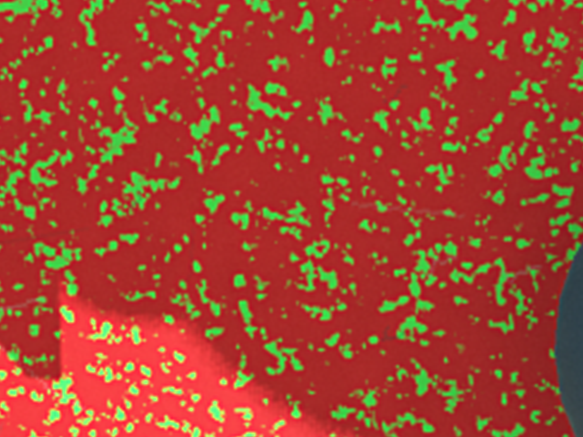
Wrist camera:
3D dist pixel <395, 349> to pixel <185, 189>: 0.03 m
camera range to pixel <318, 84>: 0.13 m
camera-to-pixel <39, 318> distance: 0.15 m
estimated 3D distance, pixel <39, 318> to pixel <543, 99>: 0.07 m
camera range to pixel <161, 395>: 0.14 m
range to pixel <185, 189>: 0.14 m
